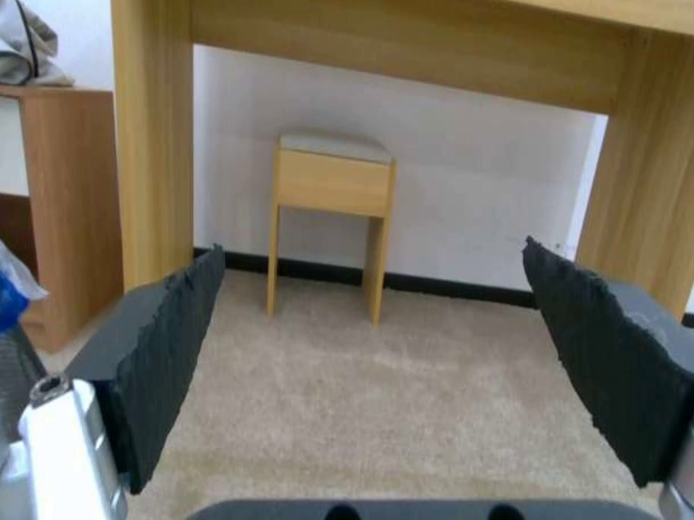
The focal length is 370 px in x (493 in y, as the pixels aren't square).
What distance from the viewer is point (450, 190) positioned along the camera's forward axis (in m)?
1.335

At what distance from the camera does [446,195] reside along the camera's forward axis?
133.7cm

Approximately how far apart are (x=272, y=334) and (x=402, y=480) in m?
0.487

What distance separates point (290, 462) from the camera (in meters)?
0.690

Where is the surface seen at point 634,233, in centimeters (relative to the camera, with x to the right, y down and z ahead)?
(82.5, -5.6, 105.3)

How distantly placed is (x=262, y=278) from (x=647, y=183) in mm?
1195

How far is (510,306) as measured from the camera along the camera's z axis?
1382 mm

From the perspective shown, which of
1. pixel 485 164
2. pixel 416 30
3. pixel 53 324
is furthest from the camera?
pixel 485 164

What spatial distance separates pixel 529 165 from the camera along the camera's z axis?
1323mm

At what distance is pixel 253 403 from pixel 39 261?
515mm

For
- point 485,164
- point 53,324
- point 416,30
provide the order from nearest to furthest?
point 53,324
point 416,30
point 485,164

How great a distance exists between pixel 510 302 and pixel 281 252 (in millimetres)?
878

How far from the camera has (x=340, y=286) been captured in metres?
1.342

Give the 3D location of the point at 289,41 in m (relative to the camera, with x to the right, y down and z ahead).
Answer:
(-0.174, -0.498, 1.119)

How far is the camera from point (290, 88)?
48.85 inches

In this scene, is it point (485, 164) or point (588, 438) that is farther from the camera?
point (485, 164)

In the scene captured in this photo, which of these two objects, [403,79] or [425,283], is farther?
[425,283]

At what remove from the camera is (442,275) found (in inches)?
55.00

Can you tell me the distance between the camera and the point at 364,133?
1.281m

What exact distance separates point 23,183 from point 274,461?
679 mm

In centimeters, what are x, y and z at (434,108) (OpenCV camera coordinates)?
(30.1, -39.1, 127.3)

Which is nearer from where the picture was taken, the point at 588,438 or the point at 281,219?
the point at 588,438

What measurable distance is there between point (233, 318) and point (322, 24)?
70.8 cm
